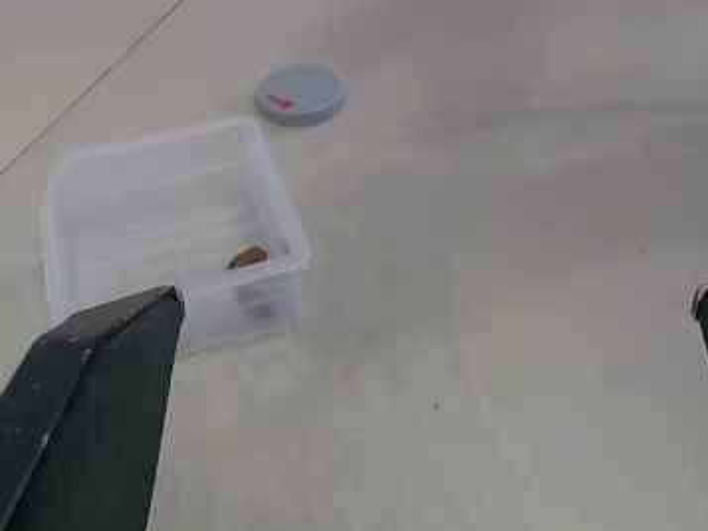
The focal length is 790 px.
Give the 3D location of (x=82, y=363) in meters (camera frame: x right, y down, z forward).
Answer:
(-0.025, 0.009, 0.073)

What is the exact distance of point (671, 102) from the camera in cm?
40.0

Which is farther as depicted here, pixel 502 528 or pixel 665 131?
pixel 665 131

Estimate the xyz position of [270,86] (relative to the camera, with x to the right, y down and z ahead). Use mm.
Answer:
(-44, -96, 418)

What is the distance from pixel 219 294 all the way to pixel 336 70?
7.31 inches

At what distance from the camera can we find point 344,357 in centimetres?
30.1

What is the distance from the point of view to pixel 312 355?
30.2 cm

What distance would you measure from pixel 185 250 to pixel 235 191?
44mm

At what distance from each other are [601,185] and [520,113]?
64 mm

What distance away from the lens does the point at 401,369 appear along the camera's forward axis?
11.63 inches

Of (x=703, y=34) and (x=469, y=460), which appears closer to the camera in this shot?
(x=469, y=460)

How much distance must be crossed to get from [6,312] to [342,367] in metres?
0.144

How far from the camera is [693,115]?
0.392 meters

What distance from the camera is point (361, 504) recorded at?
258 mm

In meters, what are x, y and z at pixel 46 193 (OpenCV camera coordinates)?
(-0.134, -0.032, 0.342)

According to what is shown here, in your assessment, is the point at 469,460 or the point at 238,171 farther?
the point at 238,171

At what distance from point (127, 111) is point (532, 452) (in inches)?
10.89

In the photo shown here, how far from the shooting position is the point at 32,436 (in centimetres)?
6.5

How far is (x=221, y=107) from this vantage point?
1.361 ft

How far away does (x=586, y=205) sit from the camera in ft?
1.148

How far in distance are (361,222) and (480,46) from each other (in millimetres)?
156
